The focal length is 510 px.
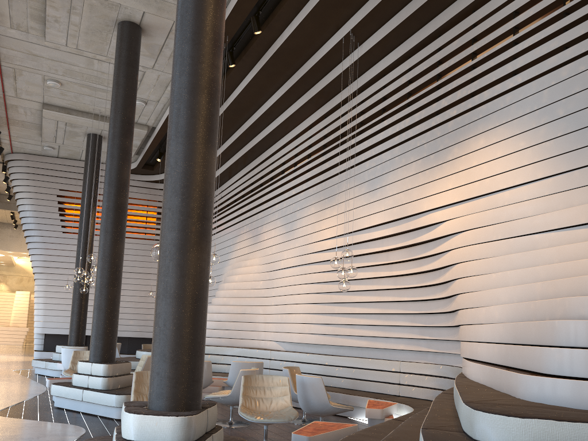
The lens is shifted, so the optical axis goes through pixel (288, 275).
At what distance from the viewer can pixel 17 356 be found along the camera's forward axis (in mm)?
17793

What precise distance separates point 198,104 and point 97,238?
12.8 meters

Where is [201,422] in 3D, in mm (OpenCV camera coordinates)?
(-588, 1003, 3452)

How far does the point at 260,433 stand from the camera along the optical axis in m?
6.37

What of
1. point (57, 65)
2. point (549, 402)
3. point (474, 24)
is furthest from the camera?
point (57, 65)

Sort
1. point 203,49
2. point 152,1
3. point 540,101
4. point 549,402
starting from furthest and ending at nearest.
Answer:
point 152,1, point 540,101, point 203,49, point 549,402

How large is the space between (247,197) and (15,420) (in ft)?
24.7

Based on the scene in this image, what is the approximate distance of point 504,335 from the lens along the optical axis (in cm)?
431

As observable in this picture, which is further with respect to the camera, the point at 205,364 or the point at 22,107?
the point at 22,107

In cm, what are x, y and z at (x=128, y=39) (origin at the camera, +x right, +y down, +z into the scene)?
(-249, -368, 790)

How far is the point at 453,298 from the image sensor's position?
614 centimetres

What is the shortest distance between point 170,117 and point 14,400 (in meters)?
6.39

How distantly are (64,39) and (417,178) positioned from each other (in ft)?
21.0

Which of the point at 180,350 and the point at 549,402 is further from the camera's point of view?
the point at 180,350

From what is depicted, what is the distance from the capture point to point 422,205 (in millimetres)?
6504

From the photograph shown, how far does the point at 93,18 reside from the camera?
7902 millimetres

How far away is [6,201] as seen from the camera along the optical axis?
19930 millimetres

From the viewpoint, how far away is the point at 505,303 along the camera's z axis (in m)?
4.84

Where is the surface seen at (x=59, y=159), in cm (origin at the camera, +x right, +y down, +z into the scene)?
(-683, -346, 1511)

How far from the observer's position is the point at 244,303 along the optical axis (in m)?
11.0

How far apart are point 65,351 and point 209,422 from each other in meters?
7.68

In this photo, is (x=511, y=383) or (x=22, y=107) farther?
(x=22, y=107)

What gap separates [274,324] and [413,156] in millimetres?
4712
